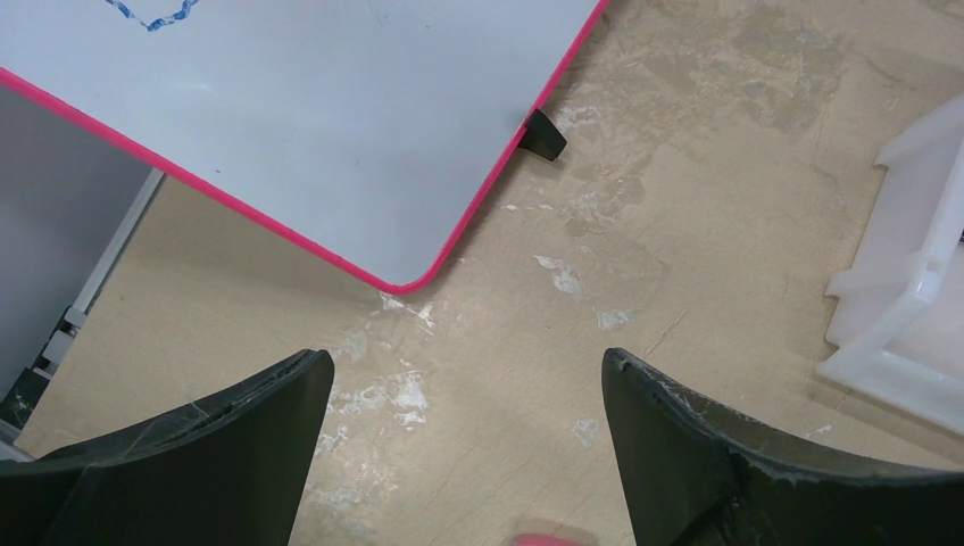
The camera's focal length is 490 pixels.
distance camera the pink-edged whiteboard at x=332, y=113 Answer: roughly 243 millimetres
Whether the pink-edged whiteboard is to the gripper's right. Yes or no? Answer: no
